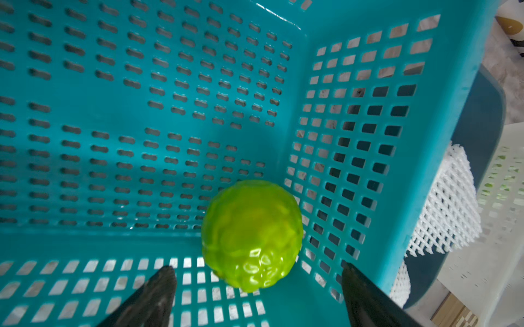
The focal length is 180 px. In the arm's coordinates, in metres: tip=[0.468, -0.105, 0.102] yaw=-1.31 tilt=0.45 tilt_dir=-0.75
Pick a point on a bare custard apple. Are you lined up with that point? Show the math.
Bare custard apple: pixel (251, 235)
Going straight down, the gripper lands at: (251, 258)
Gap right in the picture ≈ 0.002 m
Gap up in the picture ≈ 0.011 m
Picture right, in the arm's axes = (cos(yaw), sin(yaw)) = (cos(-1.31), sin(-1.31)) = (0.258, -0.966)
Picture up, in the arm's axes = (-sin(yaw), cos(yaw)) = (0.966, 0.258)
Move = gap right · picture right + gap up · picture up = 0.002 · (0.258, -0.966) + 0.011 · (0.966, 0.258) = (0.011, 0.001) m
Goal = tip + move = (0.468, -0.105) + (0.011, 0.001) = (0.479, -0.104) m
Length of the move = √(0.011² + 0.001²) = 0.011 m
Lined up (within 0.02 m)? 0.011 < 0.02, so yes
